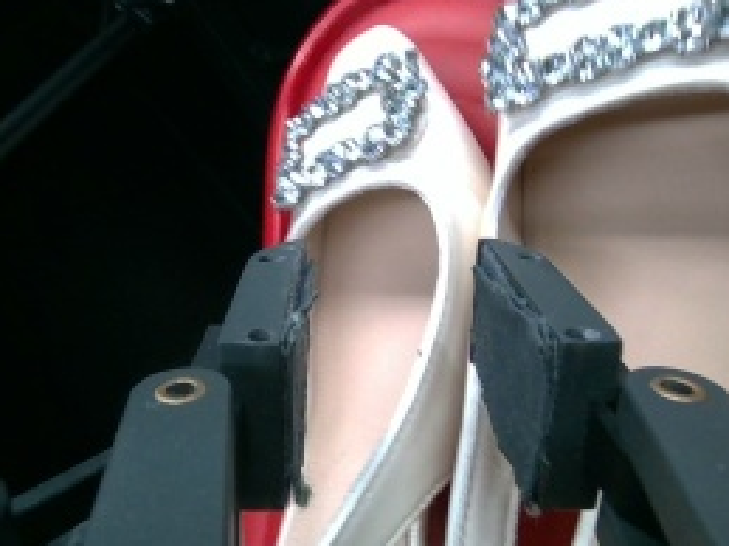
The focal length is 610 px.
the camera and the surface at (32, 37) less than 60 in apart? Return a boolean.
True
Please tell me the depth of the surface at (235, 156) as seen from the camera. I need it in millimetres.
Its depth is about 1238 mm.
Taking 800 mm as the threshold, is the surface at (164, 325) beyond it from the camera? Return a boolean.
True
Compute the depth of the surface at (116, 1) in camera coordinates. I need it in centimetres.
104 cm from the camera.
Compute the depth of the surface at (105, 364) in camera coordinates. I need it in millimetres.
Maybe 1029 mm.
